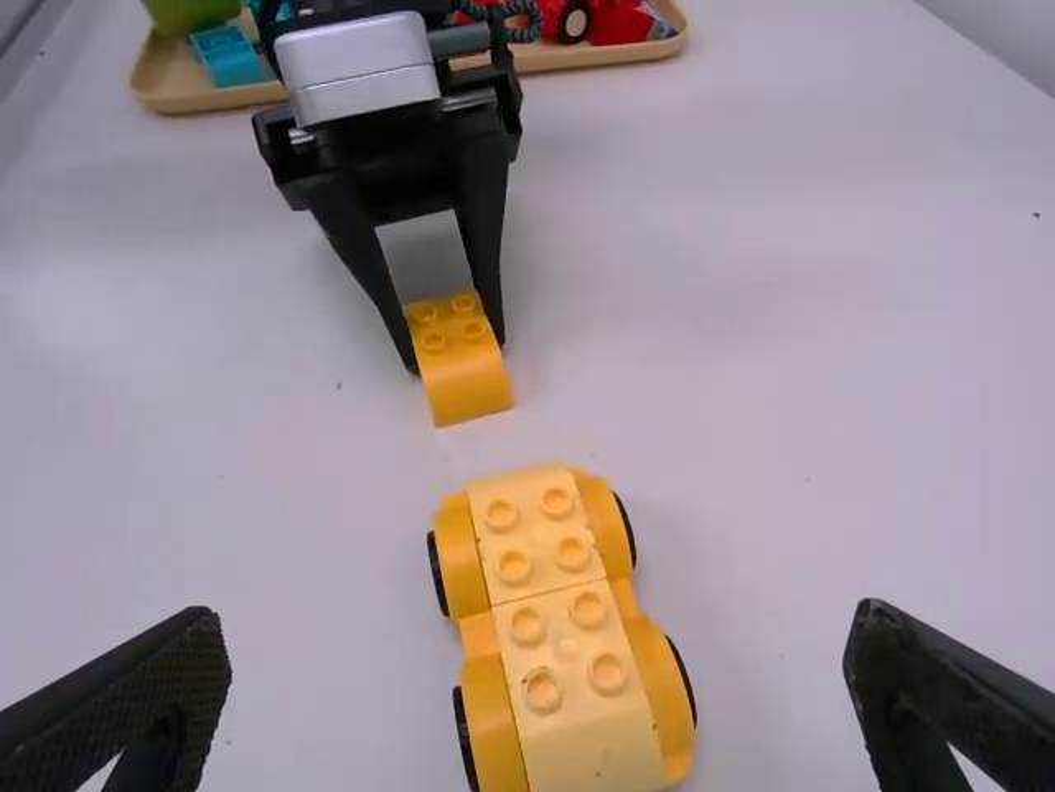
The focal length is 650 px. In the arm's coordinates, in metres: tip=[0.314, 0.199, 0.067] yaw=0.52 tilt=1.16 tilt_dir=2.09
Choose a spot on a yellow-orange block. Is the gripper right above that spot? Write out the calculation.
Yellow-orange block: pixel (455, 345)
Where the gripper would land: (538, 748)
Error right in the image: about -0.030 m
Error up in the image: about 0.144 m
Image right, in the arm's axes = (cos(yaw), sin(yaw)) = (cos(0.52), sin(0.52)) = (0.868, 0.497)
Image up, in the arm's axes = (-sin(yaw), cos(yaw)) = (-0.497, 0.868)
Move = error right * image right + error up * image up = -0.030 * (0.868, 0.497) + 0.144 * (-0.497, 0.868) = (-0.098, 0.110) m
New position = tip + move = (0.314, 0.199) + (-0.098, 0.110) = (0.216, 0.309) m
Length of the move = sqrt((-0.098)^2 + 0.110^2) = 0.147 m
Lined up (within 0.02 m)? 0.147 >= 0.02, so no
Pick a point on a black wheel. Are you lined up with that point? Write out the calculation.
Black wheel: pixel (455, 693)
Where the gripper would land: (538, 748)
Error right in the image: about -0.022 m
Error up in the image: about 0.016 m
Image right, in the arm's axes = (cos(yaw), sin(yaw)) = (cos(0.52), sin(0.52)) = (0.868, 0.497)
Image up, in the arm's axes = (-sin(yaw), cos(yaw)) = (-0.497, 0.868)
Move = error right * image right + error up * image up = -0.022 * (0.868, 0.497) + 0.016 * (-0.497, 0.868) = (-0.027, 0.003) m
New position = tip + move = (0.314, 0.199) + (-0.027, 0.003) = (0.287, 0.202) m
Length of the move = sqrt((-0.027)^2 + 0.003^2) = 0.027 m
Lined up (within 0.02 m)? 0.027 >= 0.02, so no
